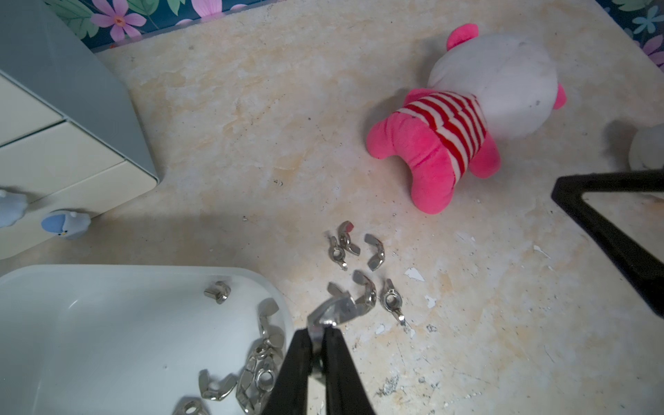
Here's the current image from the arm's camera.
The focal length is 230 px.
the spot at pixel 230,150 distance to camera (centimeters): 27.4
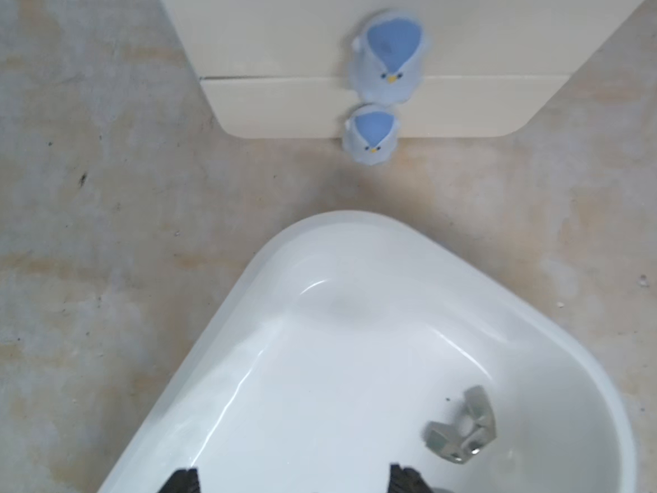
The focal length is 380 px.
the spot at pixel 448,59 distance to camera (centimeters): 16.9
